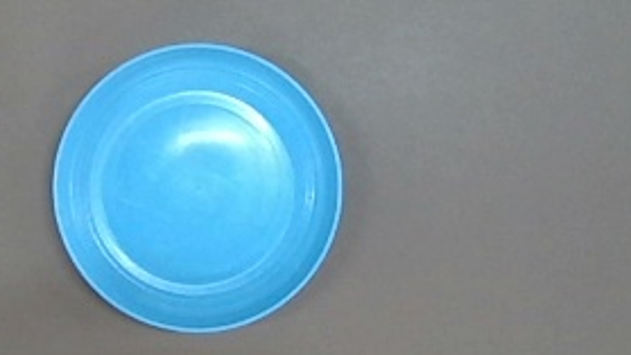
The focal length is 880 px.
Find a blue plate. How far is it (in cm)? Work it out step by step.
Position in the image: (197, 166)
Endpoints: (53, 187), (340, 187)
Size in pixels = 340 - 53 = 287 px
Actual size: about 19.7 cm
Depth = focal length * actual size / size in pixels = 880 * 19.7 / 287 = 60.4 cm
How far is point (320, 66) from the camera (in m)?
0.614
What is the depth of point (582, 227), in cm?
62.0
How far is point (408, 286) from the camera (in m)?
0.625
